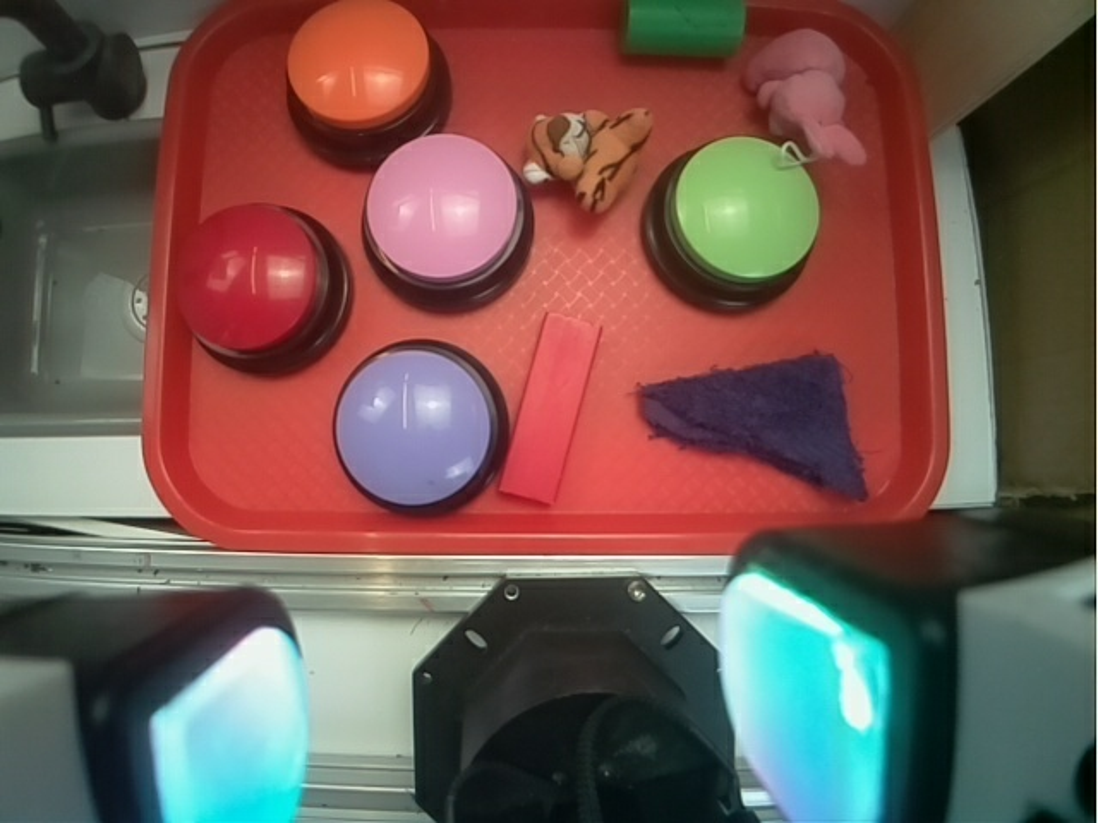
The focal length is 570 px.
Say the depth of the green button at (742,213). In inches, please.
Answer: The green button at (742,213) sits about 10.3 in away.
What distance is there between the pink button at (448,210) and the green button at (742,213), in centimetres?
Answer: It's about 13.9 cm.
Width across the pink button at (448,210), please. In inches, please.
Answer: The pink button at (448,210): about 3.0 in.
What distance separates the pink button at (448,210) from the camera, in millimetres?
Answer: Approximately 270 mm.
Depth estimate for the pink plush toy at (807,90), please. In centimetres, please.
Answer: Estimated at 26.7 cm.
